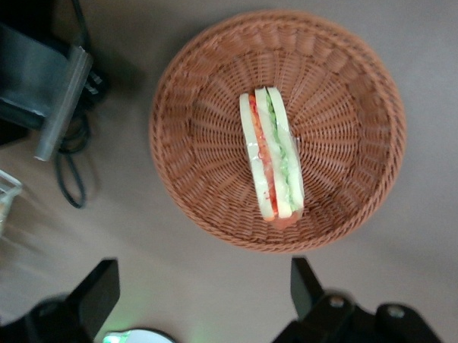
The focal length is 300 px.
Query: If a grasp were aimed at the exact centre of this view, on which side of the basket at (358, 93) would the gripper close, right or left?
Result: Left
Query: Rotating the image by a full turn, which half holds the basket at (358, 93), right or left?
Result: Right
